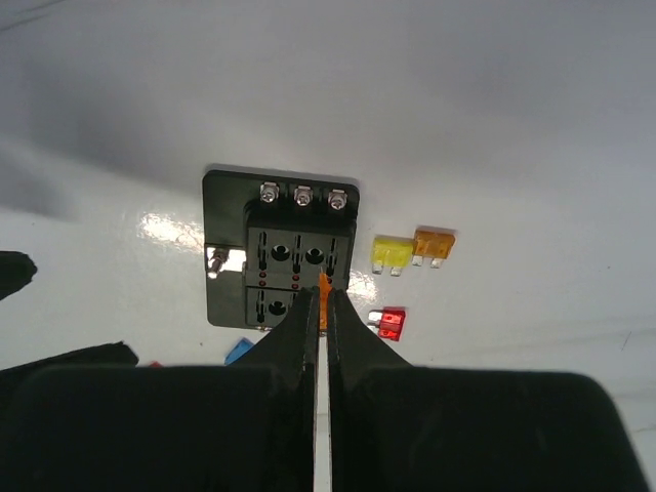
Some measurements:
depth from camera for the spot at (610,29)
15.1 centimeters.

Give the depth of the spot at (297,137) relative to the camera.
17.2 centimeters.

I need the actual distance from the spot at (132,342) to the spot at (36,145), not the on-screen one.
11.4 centimeters.

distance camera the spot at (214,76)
16.0 centimeters.

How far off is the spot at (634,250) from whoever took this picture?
19.7 centimeters.

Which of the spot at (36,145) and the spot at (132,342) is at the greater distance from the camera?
The spot at (132,342).

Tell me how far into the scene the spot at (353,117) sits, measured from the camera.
16.8 centimeters.

